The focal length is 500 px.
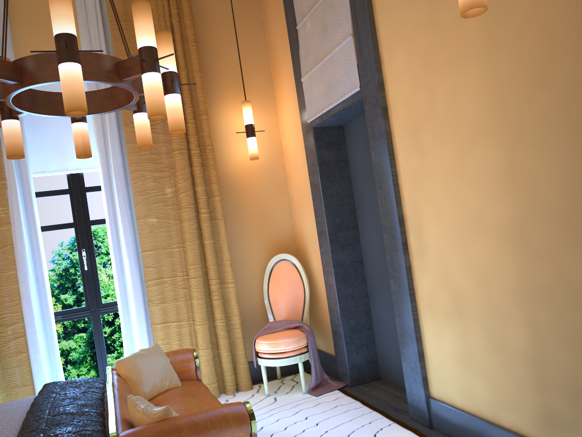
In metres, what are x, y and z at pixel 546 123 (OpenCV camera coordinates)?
(1.06, -0.44, 2.09)

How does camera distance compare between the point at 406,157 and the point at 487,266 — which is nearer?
the point at 487,266

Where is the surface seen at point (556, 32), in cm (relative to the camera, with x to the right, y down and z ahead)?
(105, -78, 199)

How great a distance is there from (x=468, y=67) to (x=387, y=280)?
1891mm

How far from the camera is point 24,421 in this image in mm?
2525

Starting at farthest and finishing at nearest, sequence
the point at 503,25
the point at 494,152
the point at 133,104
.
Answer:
the point at 133,104 > the point at 494,152 > the point at 503,25

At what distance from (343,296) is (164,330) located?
5.08 feet

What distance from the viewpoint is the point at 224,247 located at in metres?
4.46

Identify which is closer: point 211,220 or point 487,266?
point 487,266

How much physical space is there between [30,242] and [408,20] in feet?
10.7

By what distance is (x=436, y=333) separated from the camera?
118 inches

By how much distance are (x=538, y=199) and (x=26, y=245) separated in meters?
3.63

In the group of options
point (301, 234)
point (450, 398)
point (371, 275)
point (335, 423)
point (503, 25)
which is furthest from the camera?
point (301, 234)

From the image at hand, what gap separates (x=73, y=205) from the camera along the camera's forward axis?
4452 mm

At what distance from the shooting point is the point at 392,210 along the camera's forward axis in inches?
126

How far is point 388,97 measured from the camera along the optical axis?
3.13 m

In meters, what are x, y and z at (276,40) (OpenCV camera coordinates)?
(-0.14, -1.76, 4.70)

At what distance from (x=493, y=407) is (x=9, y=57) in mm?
4256

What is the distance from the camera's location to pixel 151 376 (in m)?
3.30

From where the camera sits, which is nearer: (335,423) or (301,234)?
(335,423)

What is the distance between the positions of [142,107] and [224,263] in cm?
187

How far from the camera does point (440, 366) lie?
9.87ft

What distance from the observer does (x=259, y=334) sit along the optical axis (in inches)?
169
